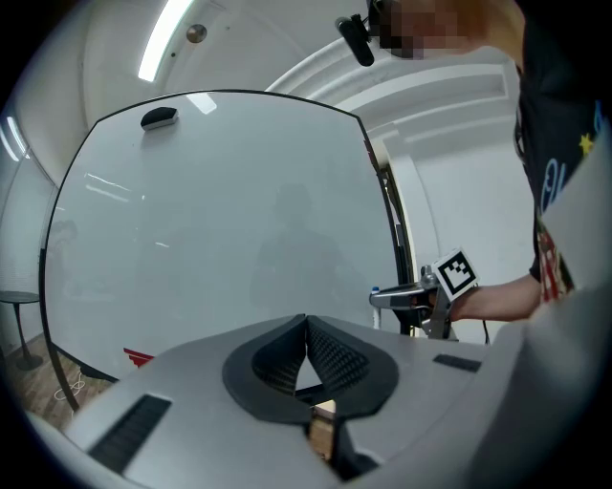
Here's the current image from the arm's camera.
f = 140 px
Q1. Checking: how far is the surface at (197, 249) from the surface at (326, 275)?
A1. roughly 10.7 in

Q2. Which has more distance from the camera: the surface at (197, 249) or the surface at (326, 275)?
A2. the surface at (326, 275)

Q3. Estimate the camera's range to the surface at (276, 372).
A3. roughly 2.5 in

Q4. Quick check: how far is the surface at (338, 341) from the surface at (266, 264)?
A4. roughly 9.2 in

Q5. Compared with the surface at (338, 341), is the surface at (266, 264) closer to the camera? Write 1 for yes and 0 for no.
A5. 0

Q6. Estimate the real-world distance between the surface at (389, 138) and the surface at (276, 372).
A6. roughly 40.5 in

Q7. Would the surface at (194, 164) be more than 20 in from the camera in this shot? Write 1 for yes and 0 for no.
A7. 0

